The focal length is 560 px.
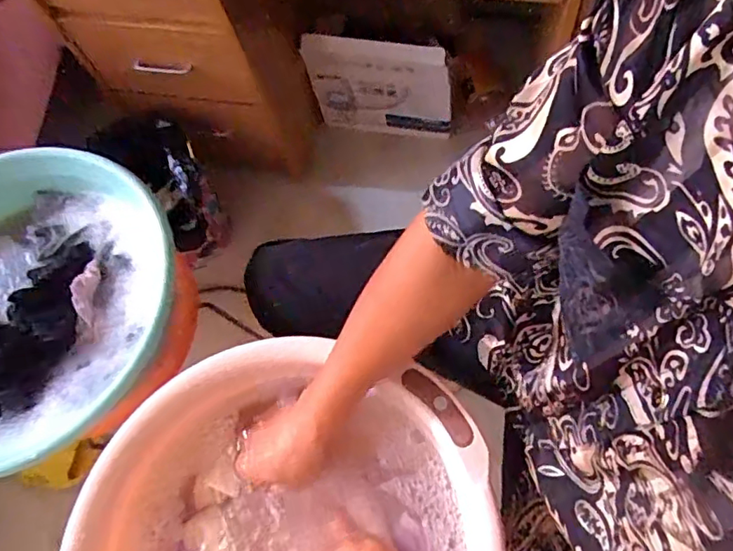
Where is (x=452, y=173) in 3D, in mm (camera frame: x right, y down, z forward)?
(60, -72, 381)

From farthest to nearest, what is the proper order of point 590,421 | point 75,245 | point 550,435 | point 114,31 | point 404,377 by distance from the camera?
1. point 114,31
2. point 75,245
3. point 404,377
4. point 550,435
5. point 590,421

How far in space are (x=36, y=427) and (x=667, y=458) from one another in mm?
575

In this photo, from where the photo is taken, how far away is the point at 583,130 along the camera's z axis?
11.30 inches

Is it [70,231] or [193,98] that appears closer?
[70,231]

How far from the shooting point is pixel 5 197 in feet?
2.292

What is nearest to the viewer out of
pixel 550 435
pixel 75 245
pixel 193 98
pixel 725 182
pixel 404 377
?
pixel 725 182

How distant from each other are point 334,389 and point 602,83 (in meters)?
0.317

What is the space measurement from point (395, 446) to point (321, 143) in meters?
0.880

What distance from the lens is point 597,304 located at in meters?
0.292

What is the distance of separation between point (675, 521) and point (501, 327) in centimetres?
30.0

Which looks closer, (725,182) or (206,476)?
(725,182)

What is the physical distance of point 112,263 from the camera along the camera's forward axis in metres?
0.675

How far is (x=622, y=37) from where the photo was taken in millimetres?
253

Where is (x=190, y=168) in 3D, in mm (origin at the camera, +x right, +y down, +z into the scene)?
(-317, -195, 1029)

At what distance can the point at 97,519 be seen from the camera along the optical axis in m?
0.530

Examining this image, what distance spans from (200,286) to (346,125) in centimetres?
48.0

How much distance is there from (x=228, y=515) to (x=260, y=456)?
0.195ft

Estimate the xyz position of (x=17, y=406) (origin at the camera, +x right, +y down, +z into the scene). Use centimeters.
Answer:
(-35.9, 13.3, 61.6)

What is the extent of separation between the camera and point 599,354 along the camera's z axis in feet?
0.997

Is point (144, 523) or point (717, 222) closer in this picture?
point (717, 222)

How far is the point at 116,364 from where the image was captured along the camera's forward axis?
617 millimetres

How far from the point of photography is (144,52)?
94.2 cm
